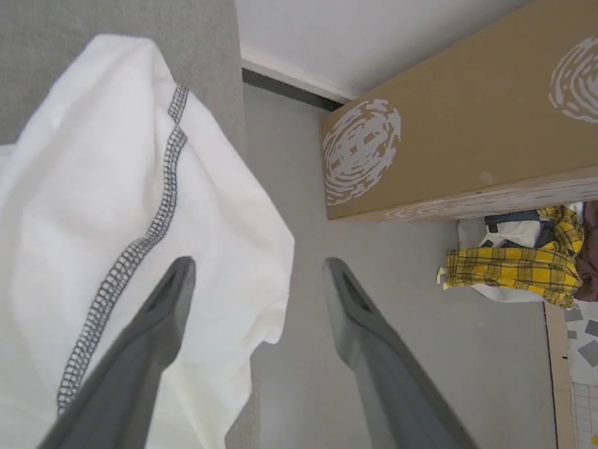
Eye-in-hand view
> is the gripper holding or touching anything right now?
the gripper's fingers are open with nothing held between them, though one of them is over the white cloth and it's hard to tell if it's touching.
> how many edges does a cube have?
a cube has 12 edges.
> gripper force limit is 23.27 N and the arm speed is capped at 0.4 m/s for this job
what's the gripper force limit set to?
the gripper force limit is 23.27 N.
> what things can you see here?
there's a white cloth with a dark stitched line, a brown box with white swirly prints, a yellow plaid cloth with other fabrics, a grey floor, a pale wall and two dark gripper fingers.
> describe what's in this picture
an open gripper is looking down at a white cloth draped over a grey surface's edge, with a big printed brown box and a heap of fabrics including yellow plaid on the other side.
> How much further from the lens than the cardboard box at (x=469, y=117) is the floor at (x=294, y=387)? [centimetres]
10.9 cm
